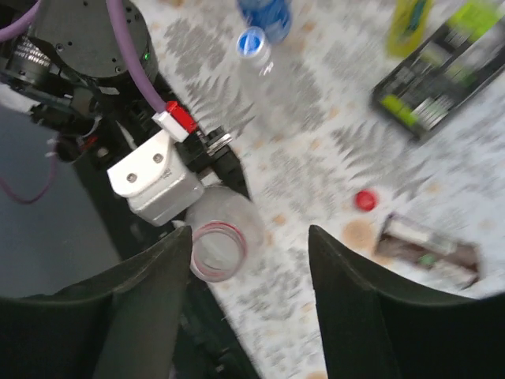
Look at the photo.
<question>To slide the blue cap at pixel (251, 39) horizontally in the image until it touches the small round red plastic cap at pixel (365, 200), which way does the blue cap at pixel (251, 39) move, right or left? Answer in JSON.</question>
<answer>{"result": "right"}</answer>
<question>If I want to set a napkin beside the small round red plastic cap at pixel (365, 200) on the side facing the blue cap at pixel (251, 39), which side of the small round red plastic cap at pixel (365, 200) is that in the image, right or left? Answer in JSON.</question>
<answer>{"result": "left"}</answer>
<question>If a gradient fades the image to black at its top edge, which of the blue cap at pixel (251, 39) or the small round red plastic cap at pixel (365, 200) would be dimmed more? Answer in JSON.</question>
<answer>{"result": "the blue cap"}</answer>
